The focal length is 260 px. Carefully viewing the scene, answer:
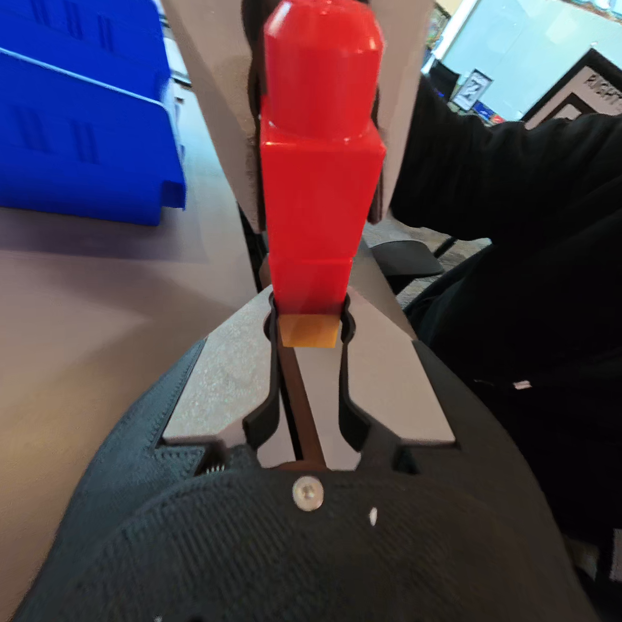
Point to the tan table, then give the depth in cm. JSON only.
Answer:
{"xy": [84, 336], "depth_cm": 15.9}

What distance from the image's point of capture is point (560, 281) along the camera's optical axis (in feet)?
0.94

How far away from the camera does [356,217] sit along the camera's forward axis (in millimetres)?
78

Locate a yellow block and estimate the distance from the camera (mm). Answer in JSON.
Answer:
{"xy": [309, 331], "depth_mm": 129}

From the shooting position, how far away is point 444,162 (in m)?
0.30

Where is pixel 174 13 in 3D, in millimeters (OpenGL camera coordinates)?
(-36, 78, -69)

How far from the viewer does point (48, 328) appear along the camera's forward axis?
0.15 meters

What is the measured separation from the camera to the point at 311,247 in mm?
86

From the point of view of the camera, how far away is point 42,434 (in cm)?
12.8

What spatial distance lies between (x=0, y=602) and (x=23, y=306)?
0.448 feet

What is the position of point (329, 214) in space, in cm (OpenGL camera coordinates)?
(0.6, 2.8, -7.6)

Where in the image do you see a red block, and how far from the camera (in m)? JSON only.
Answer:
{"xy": [311, 286], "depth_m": 0.102}

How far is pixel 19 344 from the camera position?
0.14 meters

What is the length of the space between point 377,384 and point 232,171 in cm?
7.8

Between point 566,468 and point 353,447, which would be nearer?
point 353,447

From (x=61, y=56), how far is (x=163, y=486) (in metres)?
0.41

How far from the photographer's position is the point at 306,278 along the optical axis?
0.10 m

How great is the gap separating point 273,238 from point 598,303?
356mm

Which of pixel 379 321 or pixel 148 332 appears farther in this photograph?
pixel 148 332

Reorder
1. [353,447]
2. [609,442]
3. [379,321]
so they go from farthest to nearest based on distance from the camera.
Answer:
[609,442], [379,321], [353,447]
